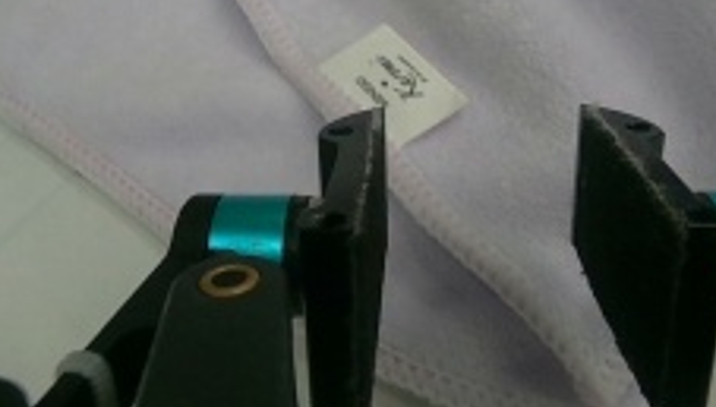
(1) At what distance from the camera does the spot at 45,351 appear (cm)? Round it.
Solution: About 13 cm.
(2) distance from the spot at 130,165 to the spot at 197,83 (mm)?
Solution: roughly 24 mm
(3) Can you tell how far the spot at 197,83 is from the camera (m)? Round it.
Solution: I'd estimate 0.16 m.
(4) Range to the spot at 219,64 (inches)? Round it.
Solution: Maybe 6 in.
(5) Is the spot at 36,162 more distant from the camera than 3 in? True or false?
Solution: true
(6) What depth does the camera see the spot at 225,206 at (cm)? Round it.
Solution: Somewhere near 8 cm.
